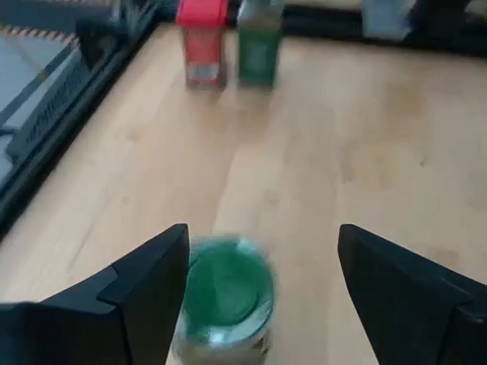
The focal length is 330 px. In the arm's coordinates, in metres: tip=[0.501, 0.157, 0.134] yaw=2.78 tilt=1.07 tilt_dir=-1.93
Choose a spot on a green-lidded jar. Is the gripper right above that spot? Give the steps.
Green-lidded jar: pixel (224, 303)
Spot straight below the gripper: (262, 274)
Error right in the image ≈ -0.015 m
Error up in the image ≈ -0.011 m
Image right, in the arm's axes = (cos(yaw), sin(yaw)) = (cos(2.78), sin(2.78)) = (-0.935, 0.354)
Image up, in the arm's axes = (-sin(yaw), cos(yaw)) = (-0.354, -0.935)
Move = error right · image right + error up · image up = -0.015 · (-0.935, 0.354) + (-0.011) · (-0.354, -0.935) = (0.018, 0.005) m
Goal = tip + move = (0.501, 0.157) + (0.018, 0.005) = (0.519, 0.162) m
Length of the move = √(0.018² + 0.005²) = 0.019 m
Lined up (within 0.02 m)? 0.019 < 0.02, so yes
